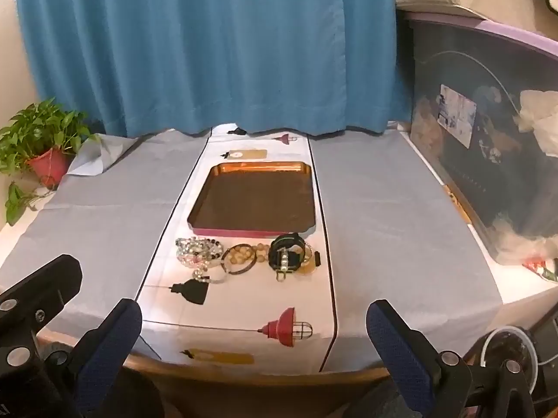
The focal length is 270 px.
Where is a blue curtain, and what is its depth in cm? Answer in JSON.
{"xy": [209, 29], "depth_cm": 63.8}
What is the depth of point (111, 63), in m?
0.684
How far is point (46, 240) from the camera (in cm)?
54.4
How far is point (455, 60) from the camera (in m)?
0.388
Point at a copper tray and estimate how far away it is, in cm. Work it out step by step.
Pixel: (252, 200)
Endpoints: (195, 200), (314, 200)
Apparent span = 314 − 195 = 119 px
True span ≈ 26.2 cm
Depth = focal length × true span ÷ apparent span = 270 × 26.2 ÷ 119 = 59.4 cm
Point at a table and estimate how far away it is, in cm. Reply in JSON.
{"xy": [382, 232], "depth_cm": 47.4}
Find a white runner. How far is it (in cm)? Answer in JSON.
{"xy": [235, 310], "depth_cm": 38.7}
